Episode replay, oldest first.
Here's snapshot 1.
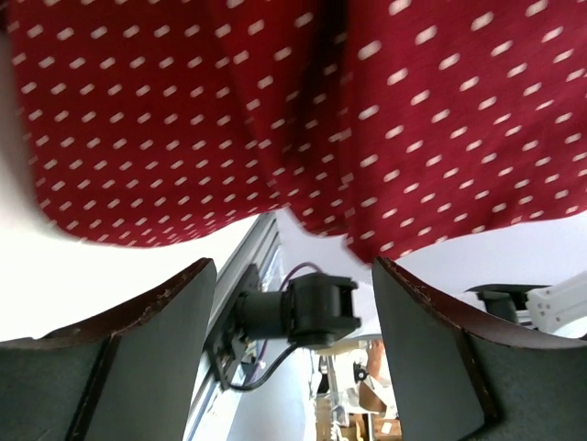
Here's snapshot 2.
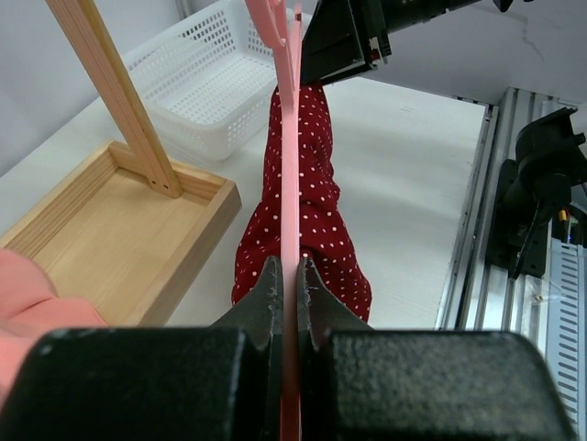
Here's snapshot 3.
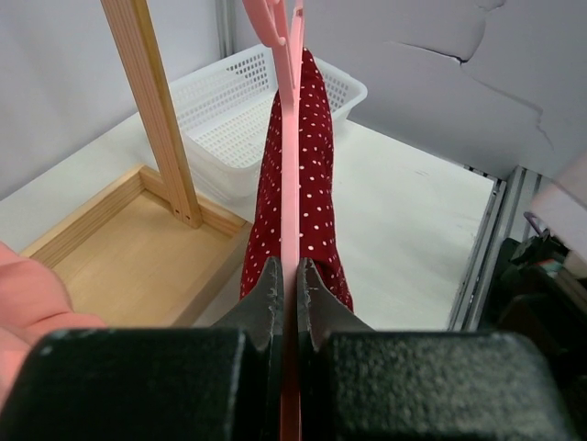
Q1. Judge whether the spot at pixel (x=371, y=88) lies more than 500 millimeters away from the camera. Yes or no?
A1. Yes

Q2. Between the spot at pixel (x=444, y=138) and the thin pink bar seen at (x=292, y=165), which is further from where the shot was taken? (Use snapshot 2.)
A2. spot at pixel (x=444, y=138)

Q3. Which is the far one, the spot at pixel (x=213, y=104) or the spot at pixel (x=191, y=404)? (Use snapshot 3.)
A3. spot at pixel (x=213, y=104)

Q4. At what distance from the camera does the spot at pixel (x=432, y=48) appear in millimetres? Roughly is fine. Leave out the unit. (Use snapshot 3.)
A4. 665

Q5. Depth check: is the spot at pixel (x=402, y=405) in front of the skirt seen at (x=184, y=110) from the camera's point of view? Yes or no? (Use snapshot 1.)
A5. Yes

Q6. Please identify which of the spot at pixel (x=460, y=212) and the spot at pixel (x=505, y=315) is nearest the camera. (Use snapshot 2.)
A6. spot at pixel (x=505, y=315)

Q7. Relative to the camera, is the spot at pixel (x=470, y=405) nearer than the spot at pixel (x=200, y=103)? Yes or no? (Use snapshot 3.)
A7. Yes

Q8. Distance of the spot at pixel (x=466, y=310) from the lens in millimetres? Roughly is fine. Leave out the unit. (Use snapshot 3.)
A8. 528

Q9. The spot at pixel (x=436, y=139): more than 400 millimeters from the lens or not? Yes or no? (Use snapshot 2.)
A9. Yes

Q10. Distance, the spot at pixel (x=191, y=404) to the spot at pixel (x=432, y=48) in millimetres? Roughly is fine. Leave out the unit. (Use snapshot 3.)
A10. 767

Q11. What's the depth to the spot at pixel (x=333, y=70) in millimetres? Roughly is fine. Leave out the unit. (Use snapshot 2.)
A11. 319

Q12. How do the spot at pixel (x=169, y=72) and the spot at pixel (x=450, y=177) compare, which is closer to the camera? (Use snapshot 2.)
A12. spot at pixel (x=450, y=177)

